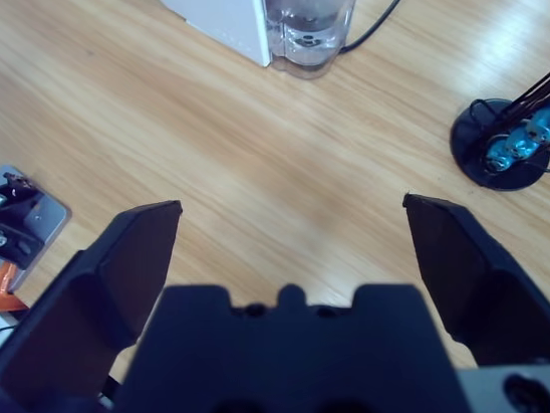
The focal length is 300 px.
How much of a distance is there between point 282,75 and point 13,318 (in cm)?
42.1

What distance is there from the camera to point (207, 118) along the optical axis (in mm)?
367

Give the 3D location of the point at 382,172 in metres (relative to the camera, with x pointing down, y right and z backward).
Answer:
(-0.039, 0.123, -0.335)

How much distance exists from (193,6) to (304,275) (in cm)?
33.0

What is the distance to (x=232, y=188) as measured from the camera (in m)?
0.346

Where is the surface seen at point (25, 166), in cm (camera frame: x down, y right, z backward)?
(-4.8, -29.7, -37.3)

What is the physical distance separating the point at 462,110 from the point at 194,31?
0.345 m

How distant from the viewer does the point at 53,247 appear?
347 millimetres

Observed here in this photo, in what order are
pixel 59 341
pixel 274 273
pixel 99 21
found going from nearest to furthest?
1. pixel 59 341
2. pixel 274 273
3. pixel 99 21

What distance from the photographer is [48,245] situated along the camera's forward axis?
1.131 ft

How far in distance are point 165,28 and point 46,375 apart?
0.437m

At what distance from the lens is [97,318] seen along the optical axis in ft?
0.262

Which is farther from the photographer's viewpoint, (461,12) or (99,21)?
(99,21)

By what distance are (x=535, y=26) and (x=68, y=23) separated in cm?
60.7

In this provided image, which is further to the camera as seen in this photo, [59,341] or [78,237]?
[78,237]

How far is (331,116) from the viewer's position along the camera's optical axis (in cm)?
35.5

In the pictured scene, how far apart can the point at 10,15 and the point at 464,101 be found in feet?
2.013

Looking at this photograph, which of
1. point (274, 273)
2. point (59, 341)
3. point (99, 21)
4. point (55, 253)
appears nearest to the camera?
point (59, 341)

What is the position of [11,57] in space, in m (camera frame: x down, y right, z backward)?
(-0.196, -0.347, -0.410)

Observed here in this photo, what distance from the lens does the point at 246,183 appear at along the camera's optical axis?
13.60 inches

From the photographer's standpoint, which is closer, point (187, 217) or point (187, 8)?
point (187, 217)

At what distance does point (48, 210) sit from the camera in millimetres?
349

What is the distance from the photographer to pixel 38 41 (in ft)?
1.349
